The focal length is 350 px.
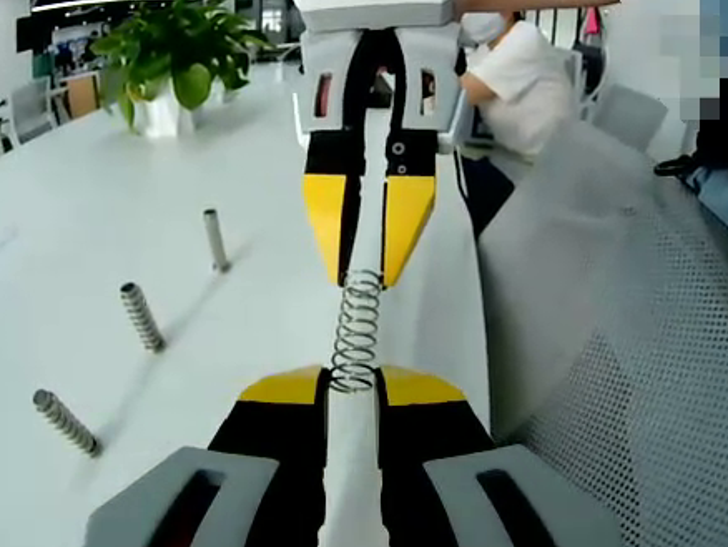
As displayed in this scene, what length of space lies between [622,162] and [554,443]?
202mm

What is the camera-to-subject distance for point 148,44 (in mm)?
439

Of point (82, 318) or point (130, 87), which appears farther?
point (130, 87)

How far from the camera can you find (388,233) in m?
0.143

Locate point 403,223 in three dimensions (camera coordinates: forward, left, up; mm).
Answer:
(142, -16, 20)

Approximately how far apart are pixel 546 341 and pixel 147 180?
0.529 meters

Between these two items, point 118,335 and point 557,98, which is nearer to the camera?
point 118,335

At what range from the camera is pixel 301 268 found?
30.8 centimetres

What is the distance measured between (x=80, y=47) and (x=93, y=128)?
5.236 meters

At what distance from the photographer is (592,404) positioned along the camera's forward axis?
0.177 metres

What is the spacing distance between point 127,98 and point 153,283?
1.670 feet

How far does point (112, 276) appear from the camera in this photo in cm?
27.3

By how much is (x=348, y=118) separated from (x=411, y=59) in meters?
0.043

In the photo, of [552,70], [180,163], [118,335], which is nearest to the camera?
[118,335]

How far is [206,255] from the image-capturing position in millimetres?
313

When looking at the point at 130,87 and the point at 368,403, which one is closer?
the point at 368,403

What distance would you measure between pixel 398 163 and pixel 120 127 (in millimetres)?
884

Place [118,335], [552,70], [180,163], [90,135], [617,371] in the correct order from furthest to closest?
[552,70] → [90,135] → [180,163] → [118,335] → [617,371]

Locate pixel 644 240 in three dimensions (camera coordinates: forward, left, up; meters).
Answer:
(0.180, -0.187, 0.012)

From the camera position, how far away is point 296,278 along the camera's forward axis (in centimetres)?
29.7

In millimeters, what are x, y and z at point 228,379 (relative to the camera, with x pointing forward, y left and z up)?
(212, 86, -72)

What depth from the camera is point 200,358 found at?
0.222m

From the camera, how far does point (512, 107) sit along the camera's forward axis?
2.636 ft
